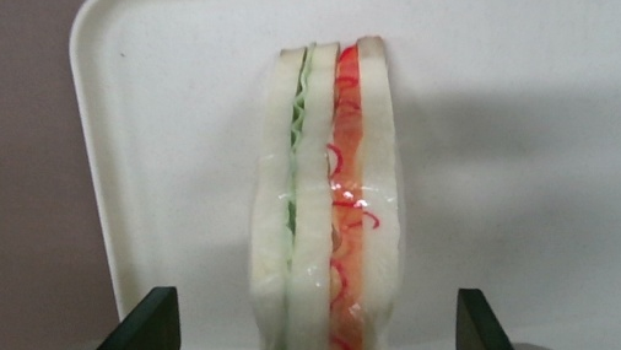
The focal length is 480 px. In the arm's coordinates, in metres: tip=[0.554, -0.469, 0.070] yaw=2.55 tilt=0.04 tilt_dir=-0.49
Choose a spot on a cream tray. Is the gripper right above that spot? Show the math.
Cream tray: at (550, 112)
Where the gripper would land: (321, 295)
Offset right in the image ~ 0.098 m
Offset up in the image ~ 0.055 m
Image right, in the arm's axes = (cos(yaw), sin(yaw)) = (cos(2.55), sin(2.55)) = (-0.830, 0.558)
Image up, in the arm's axes = (-sin(yaw), cos(yaw)) = (-0.558, -0.830)
Move = offset right * image right + offset up * image up = 0.098 * (-0.830, 0.558) + 0.055 * (-0.558, -0.830) = (-0.112, 0.009) m
New position = tip + move = (0.554, -0.469) + (-0.112, 0.009) = (0.442, -0.460) m
Distance to move = sqrt((-0.112)**2 + 0.009**2) = 0.112 m
Lined up (within 0.02 m)? 0.112 >= 0.02, so no
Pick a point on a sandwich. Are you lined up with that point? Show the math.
Sandwich: at (327, 233)
Where the gripper would land: (321, 295)
Offset right in the image ~ 0.003 m
Offset up in the image ~ 0.027 m
Image right, in the arm's axes = (cos(yaw), sin(yaw)) = (cos(2.55), sin(2.55)) = (-0.830, 0.558)
Image up, in the arm's axes = (-sin(yaw), cos(yaw)) = (-0.558, -0.830)
Move = offset right * image right + offset up * image up = 0.003 * (-0.830, 0.558) + 0.027 * (-0.558, -0.830) = (-0.018, -0.021) m
New position = tip + move = (0.554, -0.469) + (-0.018, -0.021) = (0.536, -0.490) m
Distance to move = sqrt((-0.018)**2 + (-0.021)**2) = 0.028 m
Lined up (within 0.02 m)? 0.028 >= 0.02, so no
